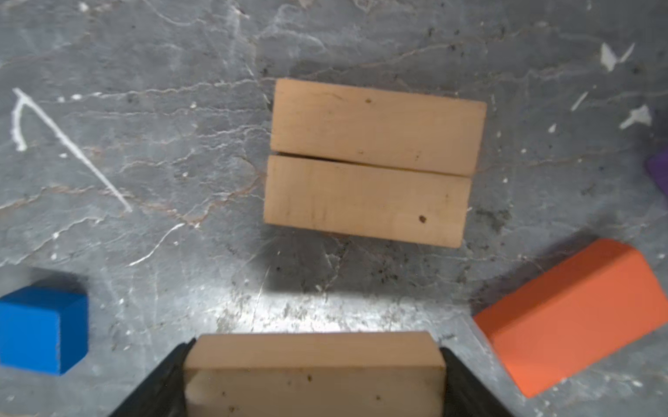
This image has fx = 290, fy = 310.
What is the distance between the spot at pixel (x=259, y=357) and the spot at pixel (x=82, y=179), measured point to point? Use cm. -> 11.0 cm
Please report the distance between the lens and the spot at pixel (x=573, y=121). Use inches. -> 4.6 in
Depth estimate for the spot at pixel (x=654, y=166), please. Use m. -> 0.117 m
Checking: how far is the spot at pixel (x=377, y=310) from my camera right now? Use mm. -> 132 mm
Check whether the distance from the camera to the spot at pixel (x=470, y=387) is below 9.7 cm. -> Yes
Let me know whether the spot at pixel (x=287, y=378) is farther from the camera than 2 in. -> Yes
